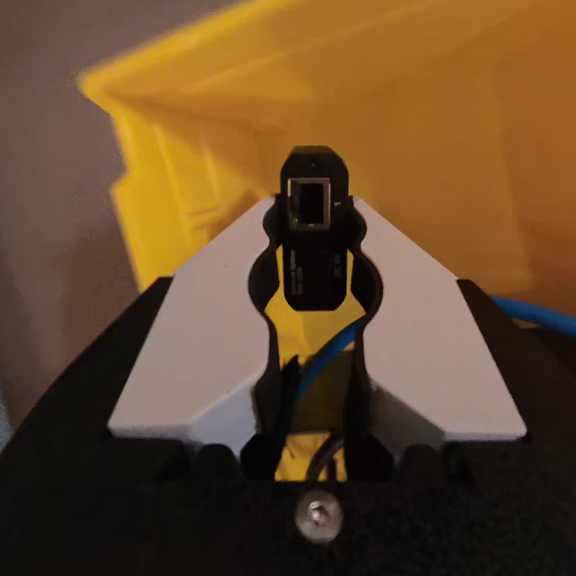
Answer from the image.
Quick sanity check: the spot at (274, 447) more than 10 in out from the camera? Reply YES or NO. -> NO
Quick sanity check: the spot at (130, 91) more than 9.8 in out from the camera? Reply YES or NO. -> NO
Quick sanity check: the spot at (438, 84) more than 3 in out from the camera? Reply YES or NO. -> YES
